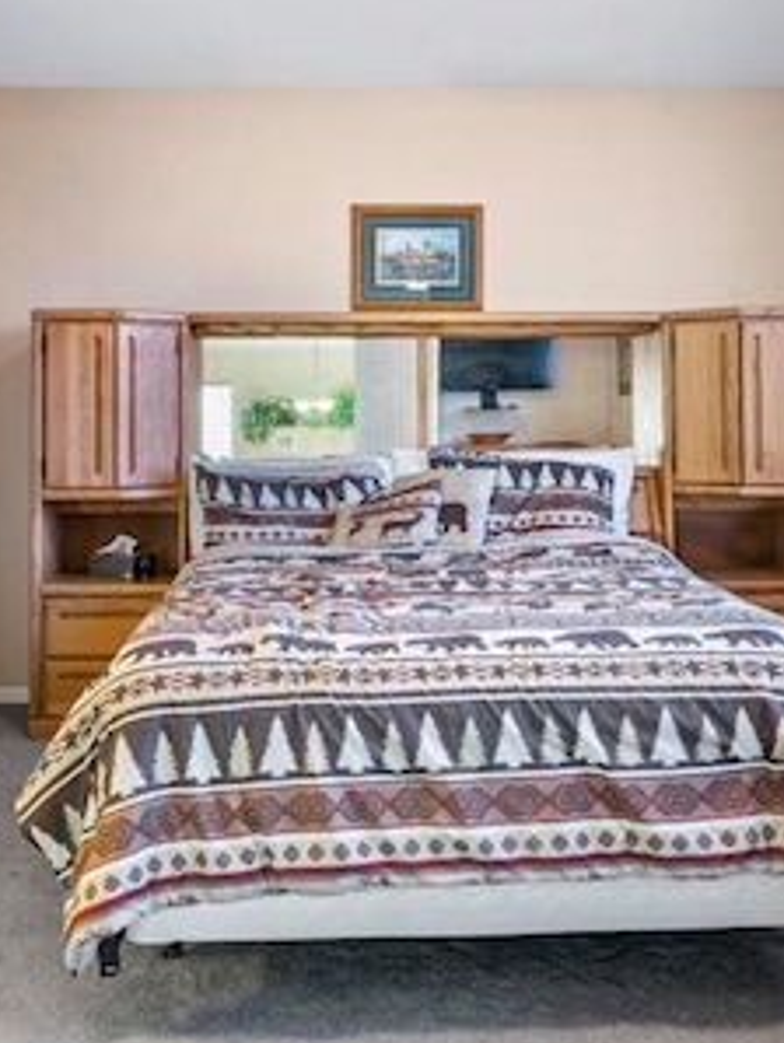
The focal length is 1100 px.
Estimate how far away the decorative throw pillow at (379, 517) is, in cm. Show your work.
Endpoints: (335, 518), (439, 510)
True size ≈ 36.1 cm
Size in pixels = √((439 - 335)² + (518 - 510)²) = 104 px
Distance from the camera = focal length × true size / size in pixels = 1100 × 36.1 / 104 = 381.8 cm
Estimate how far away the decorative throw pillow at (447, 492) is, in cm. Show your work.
Endpoints: (394, 485), (494, 485)
True size ≈ 35.0 cm
Size in pixels = 494 - 394 = 100 px
Distance from the camera = focal length × true size / size in pixels = 1100 × 35.0 / 100 = 385.0 cm
